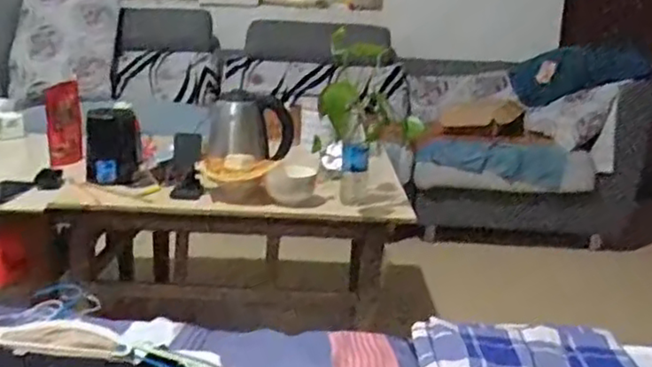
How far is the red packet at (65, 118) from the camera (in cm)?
178.7
